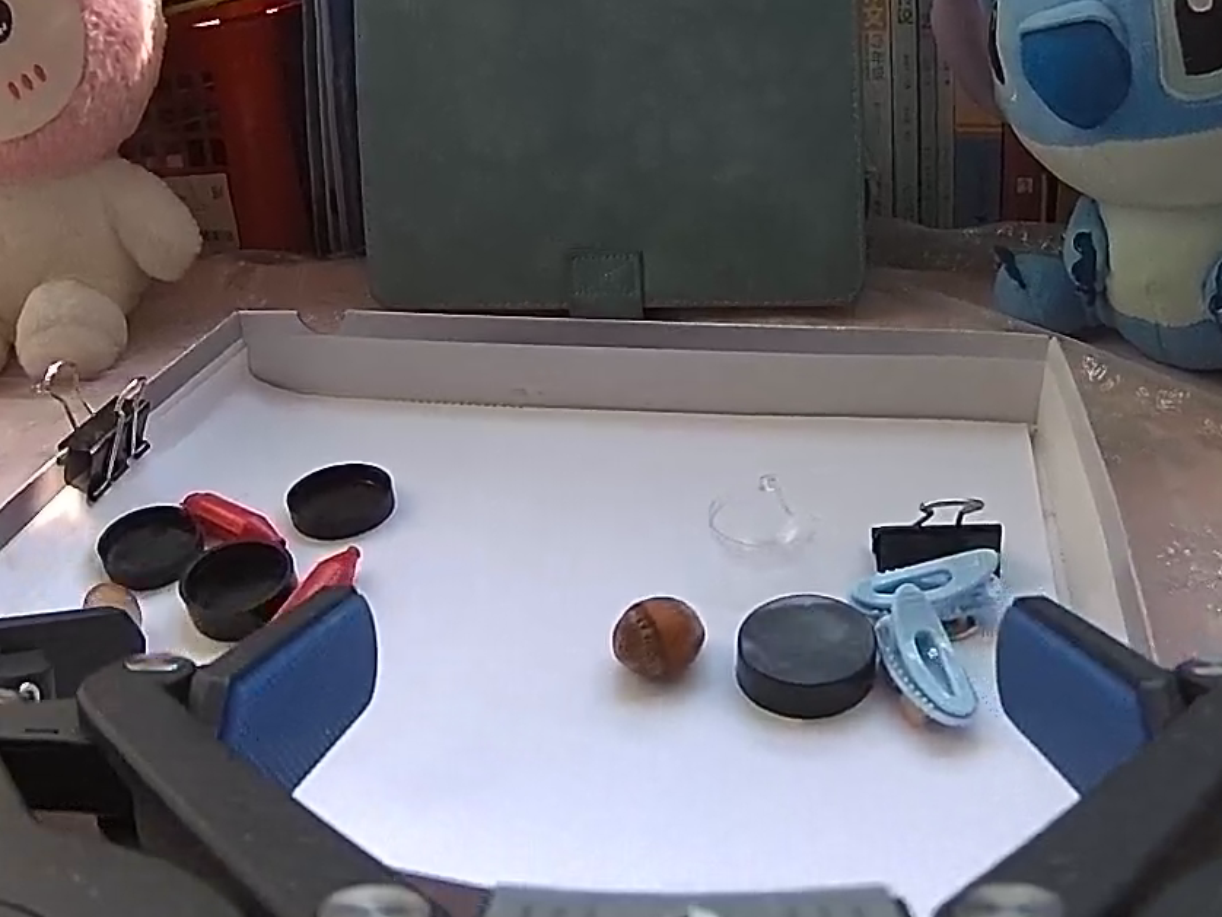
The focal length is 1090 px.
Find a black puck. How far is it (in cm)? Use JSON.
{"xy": [805, 655], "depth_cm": 24.6}
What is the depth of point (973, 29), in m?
0.447
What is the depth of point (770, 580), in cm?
28.7
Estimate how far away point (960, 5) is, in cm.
44.7
